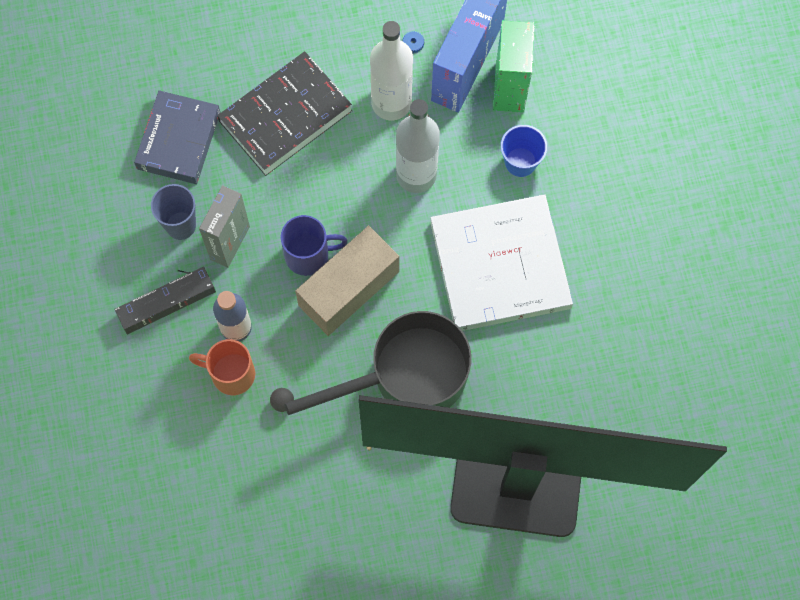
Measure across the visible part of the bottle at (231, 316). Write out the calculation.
Physical span ~ 5.3 cm
Endpoints: (217, 321), (247, 311)
Span in pixels = sqrt((247 - 217)**2 + (321 - 311)**2) = 32 px
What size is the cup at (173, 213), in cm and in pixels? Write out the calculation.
Physical span ~ 9.5 cm
Endpoints: (173, 184), (173, 237)
Span in pixels = 237 - 184 = 53 px
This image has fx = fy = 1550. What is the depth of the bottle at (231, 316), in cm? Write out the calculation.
Depth = focal length * physical span / span in pixels = 1550 * 5.3 / 32 = 256.7 cm
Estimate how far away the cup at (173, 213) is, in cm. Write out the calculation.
Depth = focal length * physical span / span in pixels = 1550 * 9.5 / 53 = 277.8 cm
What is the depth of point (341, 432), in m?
2.746
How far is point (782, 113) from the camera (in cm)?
292.8
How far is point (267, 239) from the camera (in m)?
2.850
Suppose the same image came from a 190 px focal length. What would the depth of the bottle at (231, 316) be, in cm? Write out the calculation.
Depth = focal length * physical span / span in pixels = 190 * 5.3 / 32 = 31.5 cm
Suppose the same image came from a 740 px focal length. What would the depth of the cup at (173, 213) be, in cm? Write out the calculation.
Depth = focal length * physical span / span in pixels = 740 * 9.5 / 53 = 132.6 cm
